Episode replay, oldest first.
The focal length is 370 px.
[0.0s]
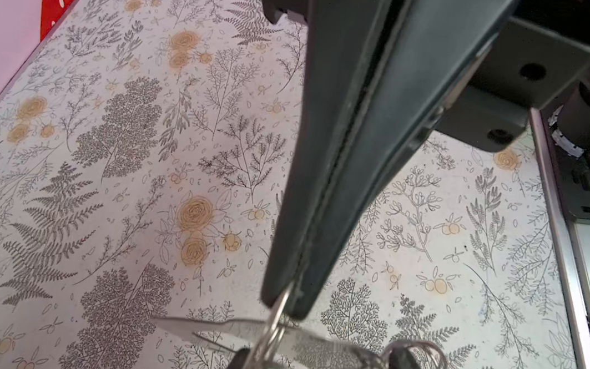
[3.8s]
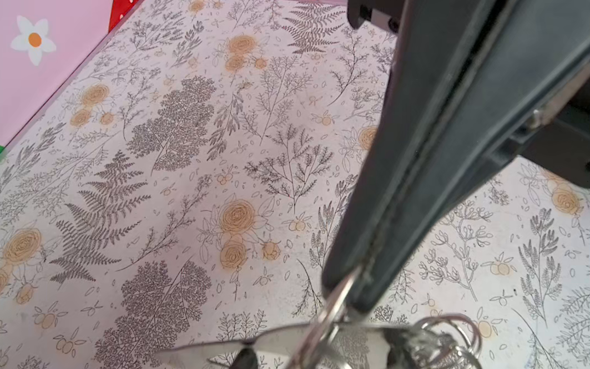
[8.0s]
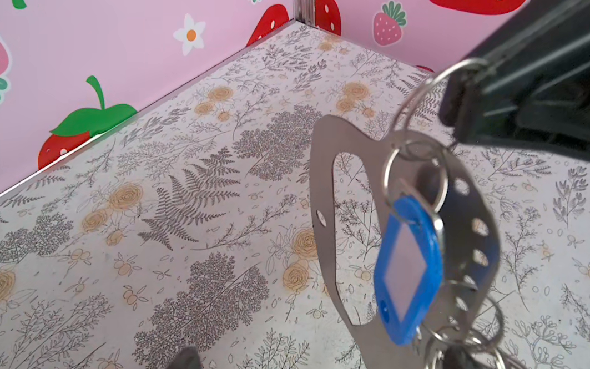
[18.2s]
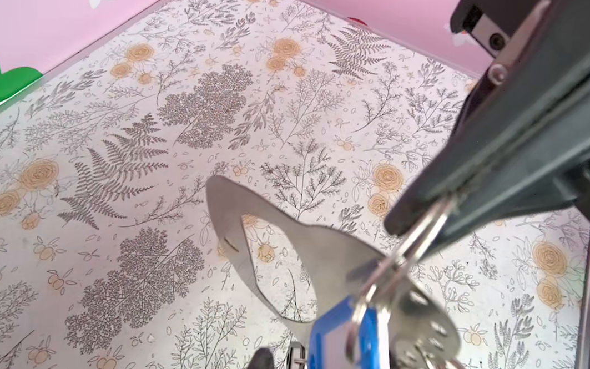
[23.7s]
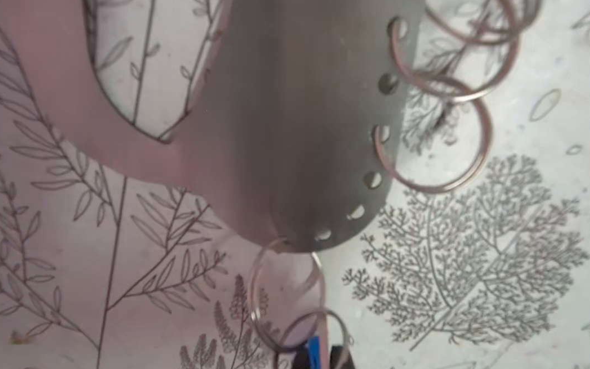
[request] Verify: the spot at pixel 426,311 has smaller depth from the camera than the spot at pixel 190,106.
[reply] no
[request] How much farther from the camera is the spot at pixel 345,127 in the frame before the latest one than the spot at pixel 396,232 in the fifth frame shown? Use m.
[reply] 0.412 m
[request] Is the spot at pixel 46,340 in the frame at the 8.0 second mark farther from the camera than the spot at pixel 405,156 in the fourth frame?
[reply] no
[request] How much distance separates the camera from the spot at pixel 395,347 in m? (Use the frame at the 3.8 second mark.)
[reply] 0.093 m
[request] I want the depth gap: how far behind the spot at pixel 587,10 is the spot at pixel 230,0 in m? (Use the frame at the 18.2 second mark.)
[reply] 0.583 m
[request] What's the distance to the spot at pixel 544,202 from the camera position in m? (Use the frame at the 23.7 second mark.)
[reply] 0.088 m
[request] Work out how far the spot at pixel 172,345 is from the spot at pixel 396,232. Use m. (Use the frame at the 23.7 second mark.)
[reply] 0.071 m
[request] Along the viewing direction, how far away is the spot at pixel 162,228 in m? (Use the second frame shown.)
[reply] 0.427 m
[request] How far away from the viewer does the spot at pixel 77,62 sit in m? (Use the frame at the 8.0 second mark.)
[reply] 0.520 m
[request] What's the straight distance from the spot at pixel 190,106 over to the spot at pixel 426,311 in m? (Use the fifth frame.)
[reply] 0.081 m
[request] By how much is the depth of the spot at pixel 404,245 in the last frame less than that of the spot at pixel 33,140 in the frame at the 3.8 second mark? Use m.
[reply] 0.430 m
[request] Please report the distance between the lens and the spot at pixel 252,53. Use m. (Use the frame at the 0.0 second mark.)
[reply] 0.535 m
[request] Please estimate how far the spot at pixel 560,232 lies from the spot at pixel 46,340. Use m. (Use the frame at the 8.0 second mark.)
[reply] 0.546 m
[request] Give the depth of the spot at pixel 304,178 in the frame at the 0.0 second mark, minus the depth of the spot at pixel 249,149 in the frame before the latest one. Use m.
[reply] -0.408 m
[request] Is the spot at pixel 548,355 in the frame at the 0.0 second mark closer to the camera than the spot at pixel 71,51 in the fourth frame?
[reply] yes
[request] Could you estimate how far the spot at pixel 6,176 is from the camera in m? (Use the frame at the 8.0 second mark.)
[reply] 0.522 m
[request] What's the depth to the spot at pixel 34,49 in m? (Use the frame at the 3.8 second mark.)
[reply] 0.559 m
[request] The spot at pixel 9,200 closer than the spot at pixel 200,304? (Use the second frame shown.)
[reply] no
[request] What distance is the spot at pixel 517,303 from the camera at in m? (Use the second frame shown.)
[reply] 0.333 m
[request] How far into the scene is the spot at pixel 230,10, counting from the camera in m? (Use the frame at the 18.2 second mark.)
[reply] 0.631 m
